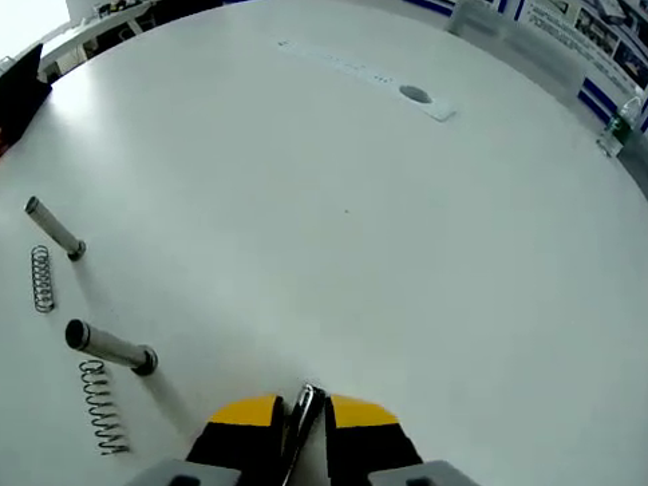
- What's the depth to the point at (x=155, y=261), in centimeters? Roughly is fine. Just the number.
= 15
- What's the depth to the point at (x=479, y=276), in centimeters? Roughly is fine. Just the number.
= 16
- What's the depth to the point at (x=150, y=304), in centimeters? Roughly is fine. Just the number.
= 13
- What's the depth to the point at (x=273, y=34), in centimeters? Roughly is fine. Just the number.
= 37
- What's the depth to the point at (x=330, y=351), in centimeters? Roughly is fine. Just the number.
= 13
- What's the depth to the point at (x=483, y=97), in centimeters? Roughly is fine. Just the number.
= 33
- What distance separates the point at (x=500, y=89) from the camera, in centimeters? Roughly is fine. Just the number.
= 38
